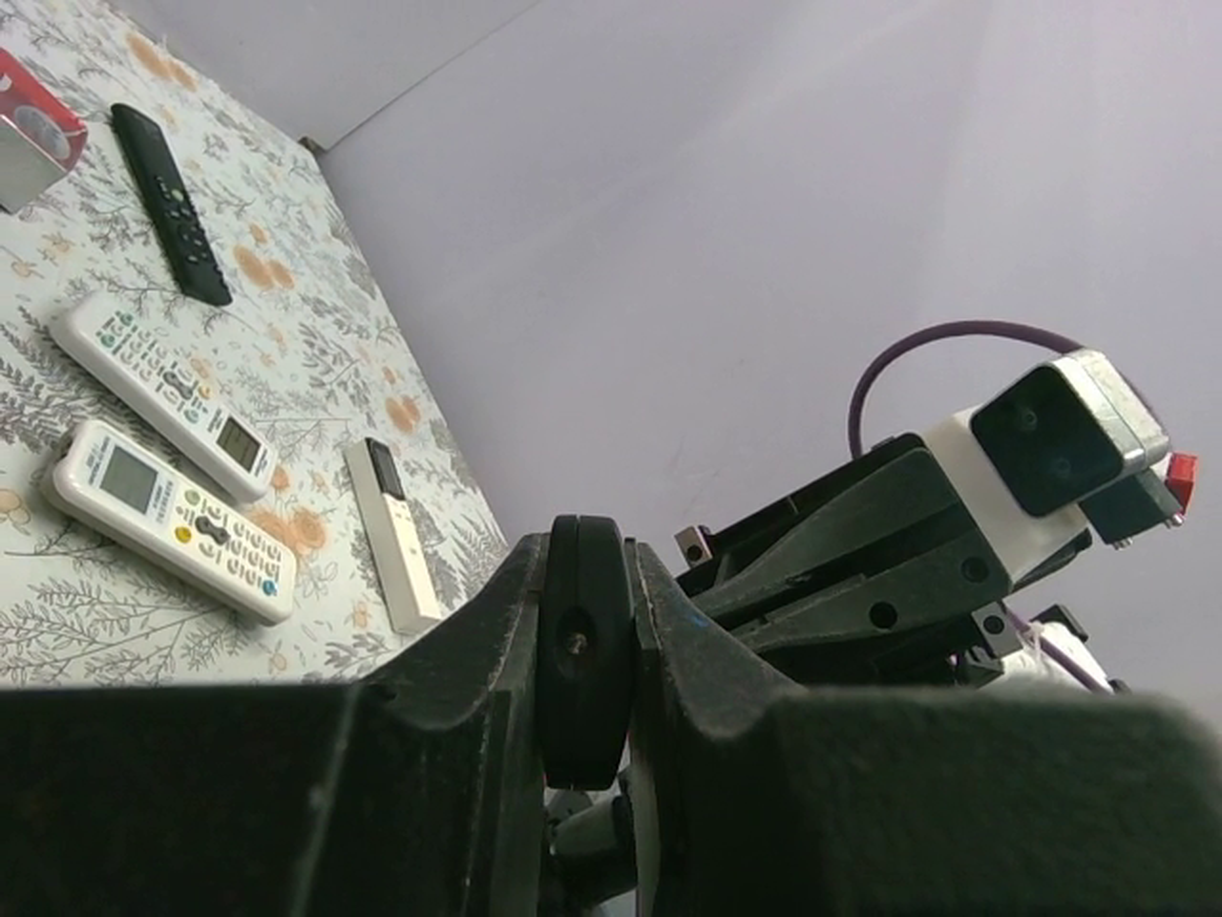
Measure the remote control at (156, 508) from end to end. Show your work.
True size ≈ 12.9 cm
Endpoints: (58, 452), (293, 587)
Size in pixels = √((293 − 58)² + (587 − 452)²) = 271 px
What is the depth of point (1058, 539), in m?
0.246
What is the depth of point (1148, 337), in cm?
71.3
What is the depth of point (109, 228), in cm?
45.1
